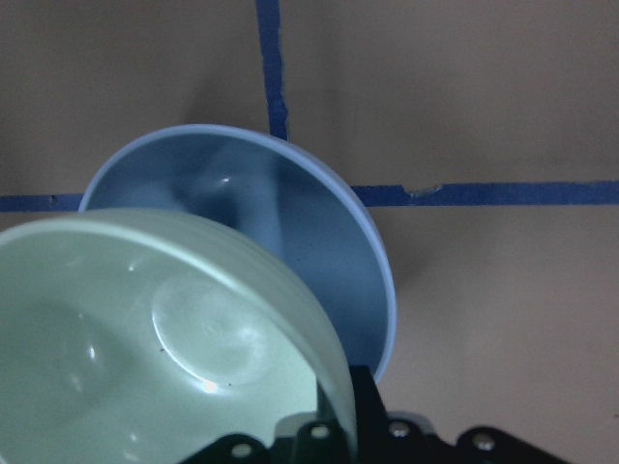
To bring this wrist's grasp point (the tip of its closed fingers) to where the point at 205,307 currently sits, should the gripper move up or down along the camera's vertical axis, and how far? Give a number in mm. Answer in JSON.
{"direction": "up", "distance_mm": 26}

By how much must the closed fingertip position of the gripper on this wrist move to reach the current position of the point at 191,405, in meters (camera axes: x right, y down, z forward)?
(-0.063, 0.017, 0.032)

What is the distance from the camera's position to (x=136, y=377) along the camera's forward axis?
0.612 ft

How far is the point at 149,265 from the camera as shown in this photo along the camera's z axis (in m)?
0.170

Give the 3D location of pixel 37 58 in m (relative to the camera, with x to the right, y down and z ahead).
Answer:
(-0.137, -0.086, 0.223)

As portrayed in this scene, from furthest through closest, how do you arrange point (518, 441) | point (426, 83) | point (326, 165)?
point (326, 165) → point (426, 83) → point (518, 441)

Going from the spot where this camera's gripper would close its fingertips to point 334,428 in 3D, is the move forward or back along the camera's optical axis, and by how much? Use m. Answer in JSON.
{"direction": "back", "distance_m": 0.046}

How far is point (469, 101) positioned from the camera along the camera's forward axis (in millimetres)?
178

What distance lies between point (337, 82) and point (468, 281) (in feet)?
0.346

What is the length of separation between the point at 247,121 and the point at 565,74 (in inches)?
5.10

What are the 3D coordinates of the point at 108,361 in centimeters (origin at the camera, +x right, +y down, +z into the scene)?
(-8.1, 5.2, 18.0)

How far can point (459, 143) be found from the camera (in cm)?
18.4

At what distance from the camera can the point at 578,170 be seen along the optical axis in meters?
0.176

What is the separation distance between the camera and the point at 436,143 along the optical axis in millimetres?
186

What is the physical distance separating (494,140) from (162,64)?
0.149 m

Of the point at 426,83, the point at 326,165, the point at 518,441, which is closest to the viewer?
the point at 518,441

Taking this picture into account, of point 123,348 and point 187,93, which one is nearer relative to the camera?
point 123,348

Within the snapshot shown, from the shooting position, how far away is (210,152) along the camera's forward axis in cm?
19.3

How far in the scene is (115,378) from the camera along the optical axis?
182 millimetres

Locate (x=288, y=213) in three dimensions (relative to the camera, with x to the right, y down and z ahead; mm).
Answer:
(-11, -9, 209)

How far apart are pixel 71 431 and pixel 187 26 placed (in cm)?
17.2

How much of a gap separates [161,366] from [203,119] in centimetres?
11.3

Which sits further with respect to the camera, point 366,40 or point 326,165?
point 326,165

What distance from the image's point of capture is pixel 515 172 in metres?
0.182

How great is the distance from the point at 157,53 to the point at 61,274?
0.110 meters

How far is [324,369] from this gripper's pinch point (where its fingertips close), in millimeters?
45
